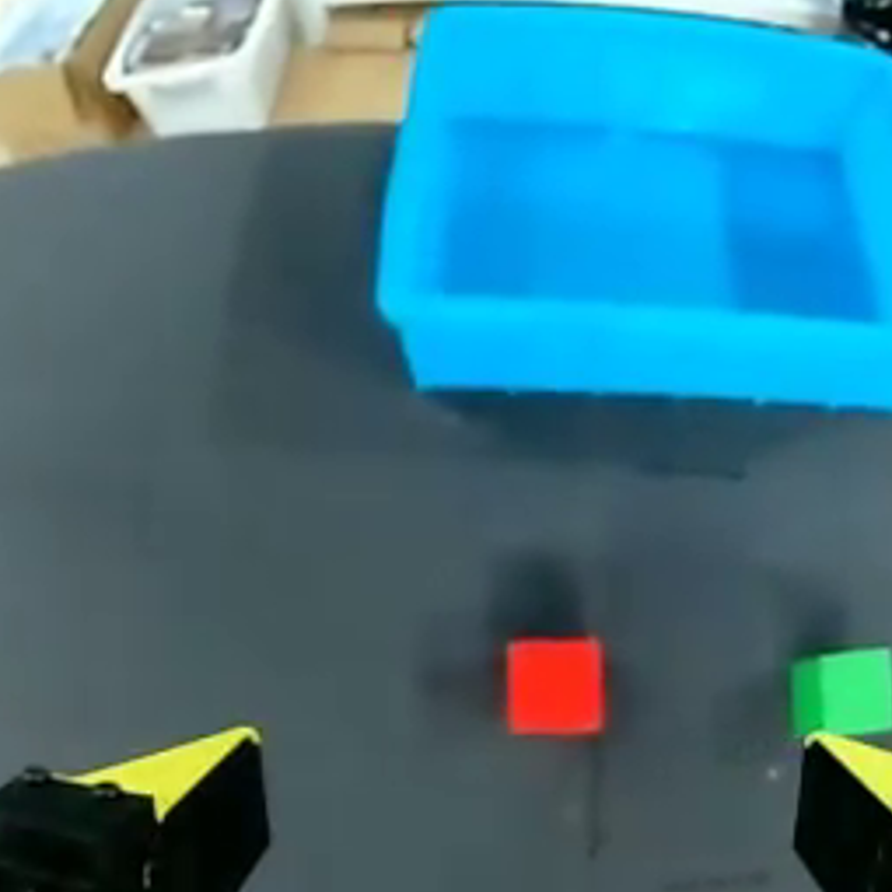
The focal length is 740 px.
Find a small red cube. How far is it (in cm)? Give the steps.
Pixel: (557, 697)
Edges: (508, 687), (603, 687)
Apparent size = 603 - 508 = 95 px
Physical size: about 3.1 cm
Depth = focal length * physical size / apparent size = 740 * 3.1 / 95 = 24.1 cm
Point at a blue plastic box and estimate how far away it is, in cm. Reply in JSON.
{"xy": [645, 201], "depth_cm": 33.1}
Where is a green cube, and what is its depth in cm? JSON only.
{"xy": [844, 690], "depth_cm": 23.9}
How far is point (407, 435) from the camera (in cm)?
29.2
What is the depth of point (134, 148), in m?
0.341
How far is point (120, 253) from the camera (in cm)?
31.5
